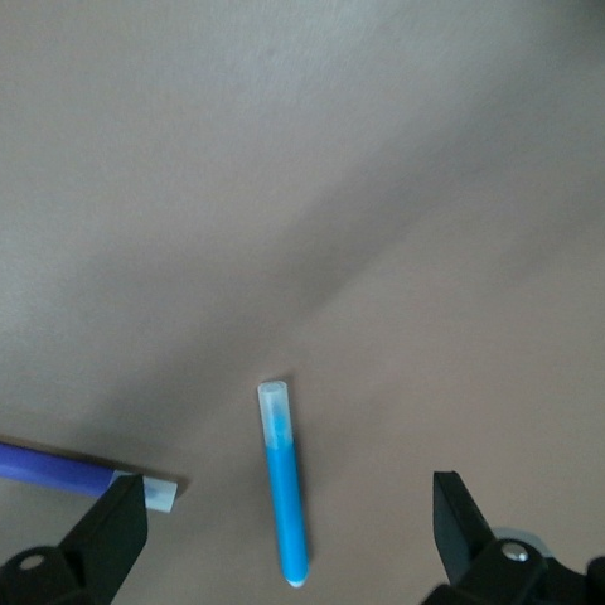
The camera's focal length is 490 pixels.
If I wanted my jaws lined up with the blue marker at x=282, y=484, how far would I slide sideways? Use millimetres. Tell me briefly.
Close to 9 millimetres left.
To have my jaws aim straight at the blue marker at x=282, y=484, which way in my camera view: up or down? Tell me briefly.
The gripper should go down.
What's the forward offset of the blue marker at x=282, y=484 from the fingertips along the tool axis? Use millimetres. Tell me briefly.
Looks like 91 millimetres.
